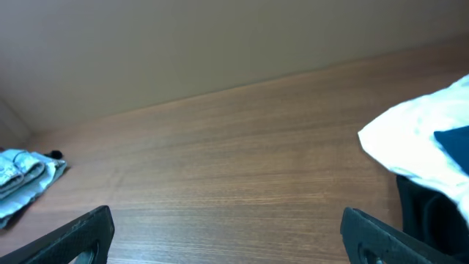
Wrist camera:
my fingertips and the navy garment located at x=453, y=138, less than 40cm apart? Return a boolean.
True
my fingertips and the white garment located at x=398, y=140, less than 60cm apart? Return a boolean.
True
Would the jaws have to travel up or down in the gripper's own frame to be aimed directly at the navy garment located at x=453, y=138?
Down
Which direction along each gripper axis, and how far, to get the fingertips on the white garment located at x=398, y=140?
Right 21.2cm / down 6.5cm / forward 20.1cm
